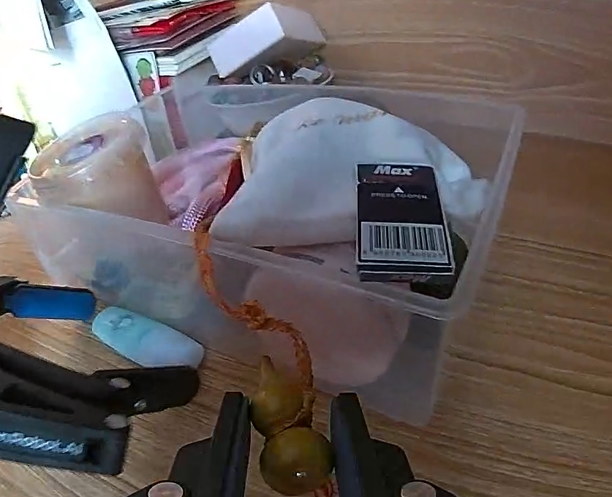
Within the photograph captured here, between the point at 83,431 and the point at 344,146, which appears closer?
the point at 83,431

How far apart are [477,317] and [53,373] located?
0.598 ft

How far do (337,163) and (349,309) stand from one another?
0.052 m

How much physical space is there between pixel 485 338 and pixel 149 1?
0.373 metres

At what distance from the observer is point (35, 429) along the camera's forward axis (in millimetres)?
106

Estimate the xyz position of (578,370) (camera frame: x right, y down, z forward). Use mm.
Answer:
(121, 50, 167)

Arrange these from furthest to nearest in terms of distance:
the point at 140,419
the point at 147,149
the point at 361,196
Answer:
the point at 147,149, the point at 140,419, the point at 361,196

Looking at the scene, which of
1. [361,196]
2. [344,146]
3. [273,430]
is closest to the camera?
[273,430]

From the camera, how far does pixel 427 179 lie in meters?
0.142

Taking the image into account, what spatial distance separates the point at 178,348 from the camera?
199mm

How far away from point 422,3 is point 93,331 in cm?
33.9

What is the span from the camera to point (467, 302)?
0.115 m

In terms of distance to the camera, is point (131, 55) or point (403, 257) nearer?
point (403, 257)

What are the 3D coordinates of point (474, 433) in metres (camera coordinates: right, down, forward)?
(0.066, 0.070, 0.156)

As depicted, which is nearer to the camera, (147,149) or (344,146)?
(344,146)

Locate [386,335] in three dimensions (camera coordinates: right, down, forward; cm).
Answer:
(2.5, 2.7, 13.6)

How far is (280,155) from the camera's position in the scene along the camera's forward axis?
160 millimetres

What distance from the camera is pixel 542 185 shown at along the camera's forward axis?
282mm

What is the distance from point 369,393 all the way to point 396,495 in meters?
0.093

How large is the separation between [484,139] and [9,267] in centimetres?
35.4

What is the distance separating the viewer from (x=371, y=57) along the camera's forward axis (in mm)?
370

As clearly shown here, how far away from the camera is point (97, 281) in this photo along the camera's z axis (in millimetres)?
237

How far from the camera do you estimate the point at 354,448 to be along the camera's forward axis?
8.7 cm
